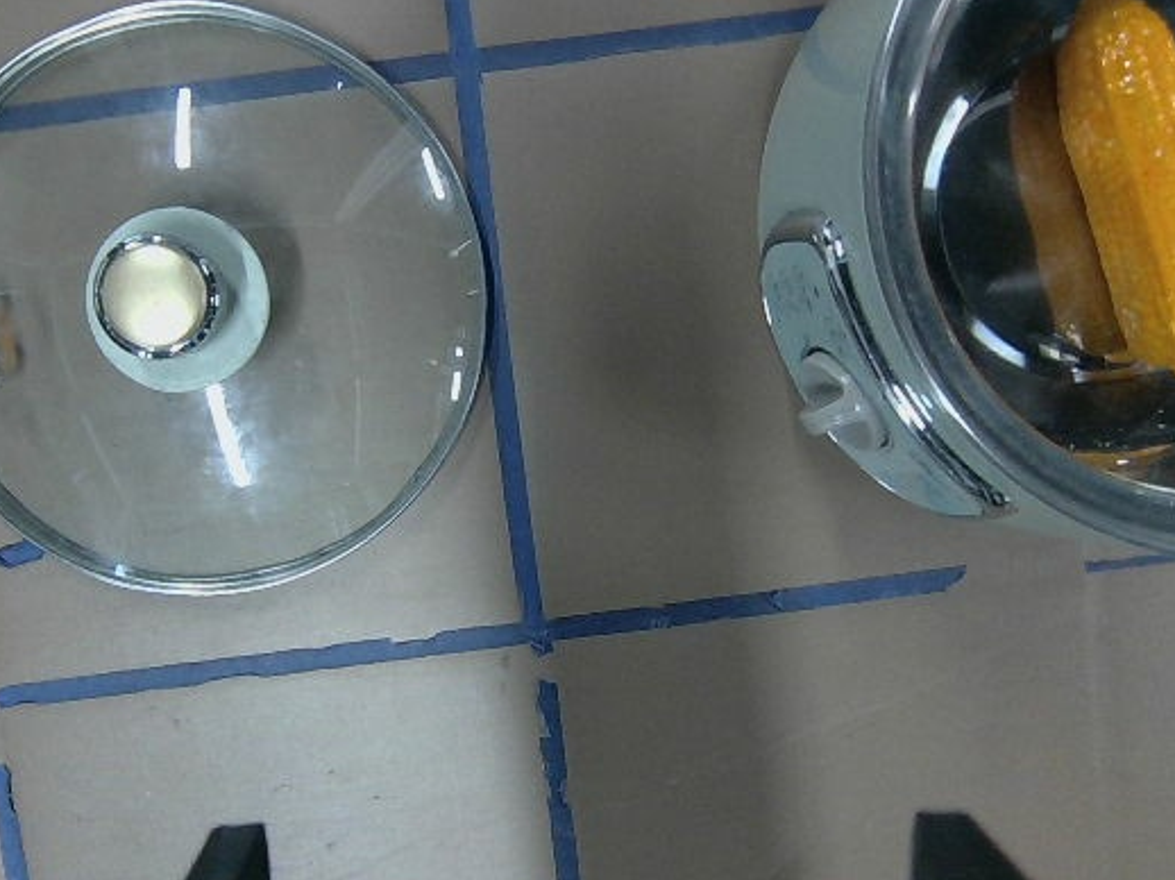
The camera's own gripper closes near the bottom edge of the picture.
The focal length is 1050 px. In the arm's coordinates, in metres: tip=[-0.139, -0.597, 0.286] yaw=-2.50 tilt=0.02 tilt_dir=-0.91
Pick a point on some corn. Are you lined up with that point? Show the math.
Corn: pixel (1067, 255)
Spot straight below the gripper: (531, 548)
Offset right in the image ≈ 0.198 m
Offset up in the image ≈ 0.115 m
Image right, in the arm's axes = (cos(yaw), sin(yaw)) = (cos(-2.50), sin(-2.50)) = (-0.801, -0.598)
Image up, in the arm's axes = (-sin(yaw), cos(yaw)) = (0.598, -0.801)
Move = offset right × image right + offset up × image up = 0.198 × (-0.801, -0.598) + 0.115 × (0.598, -0.801) = (-0.090, -0.211) m
Target = tip + move = (-0.139, -0.597) + (-0.090, -0.211) = (-0.229, -0.808) m
Distance to move = √((-0.090)² + (-0.211)²) = 0.229 m
Lined up (within 0.02 m)? 0.229 ≥ 0.02, so no
